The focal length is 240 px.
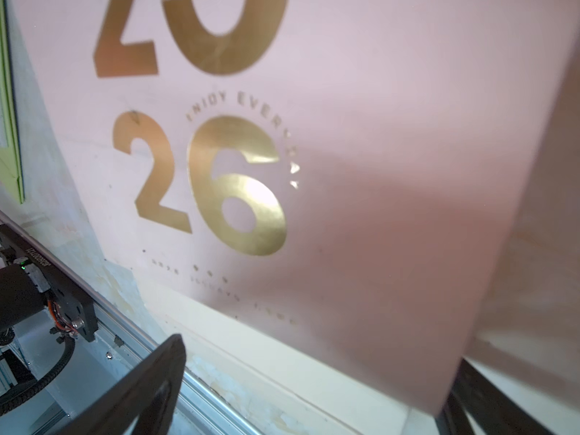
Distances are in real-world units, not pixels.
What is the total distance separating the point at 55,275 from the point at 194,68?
330 millimetres

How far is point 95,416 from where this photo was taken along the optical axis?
2.56 inches

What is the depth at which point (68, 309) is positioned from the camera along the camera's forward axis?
0.289 meters

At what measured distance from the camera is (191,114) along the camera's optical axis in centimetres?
7.2

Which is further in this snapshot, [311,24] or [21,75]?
[21,75]

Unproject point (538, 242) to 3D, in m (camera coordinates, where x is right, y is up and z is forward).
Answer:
(0.077, -0.007, 0.072)

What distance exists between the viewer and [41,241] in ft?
0.952

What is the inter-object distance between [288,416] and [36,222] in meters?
0.319

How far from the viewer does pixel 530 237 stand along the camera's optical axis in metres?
0.073

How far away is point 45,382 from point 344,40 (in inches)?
18.20

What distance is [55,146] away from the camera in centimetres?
19.9

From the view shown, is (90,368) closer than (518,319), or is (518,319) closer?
(518,319)

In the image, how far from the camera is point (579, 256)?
0.068 m

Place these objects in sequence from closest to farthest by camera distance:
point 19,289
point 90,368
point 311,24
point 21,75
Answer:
1. point 311,24
2. point 21,75
3. point 19,289
4. point 90,368

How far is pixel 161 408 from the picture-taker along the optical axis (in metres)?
0.088

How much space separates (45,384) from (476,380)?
0.451m

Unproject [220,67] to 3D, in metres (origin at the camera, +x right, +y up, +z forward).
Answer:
(-0.018, 0.036, 0.062)
